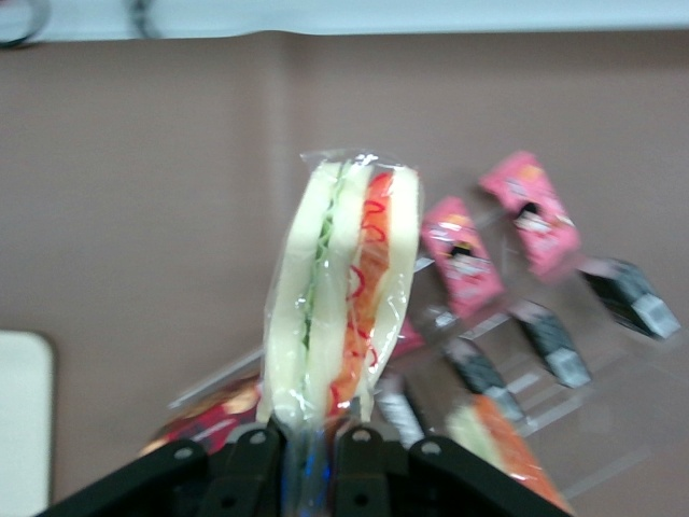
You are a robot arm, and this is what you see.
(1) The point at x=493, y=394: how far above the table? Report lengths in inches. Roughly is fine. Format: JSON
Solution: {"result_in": 6}
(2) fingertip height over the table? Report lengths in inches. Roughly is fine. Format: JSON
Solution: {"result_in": 14}
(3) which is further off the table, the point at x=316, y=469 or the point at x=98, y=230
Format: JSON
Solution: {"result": "point at x=316, y=469"}
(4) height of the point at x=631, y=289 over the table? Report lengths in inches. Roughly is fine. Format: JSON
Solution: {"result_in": 6}
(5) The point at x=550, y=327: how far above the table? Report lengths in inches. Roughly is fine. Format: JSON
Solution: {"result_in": 6}
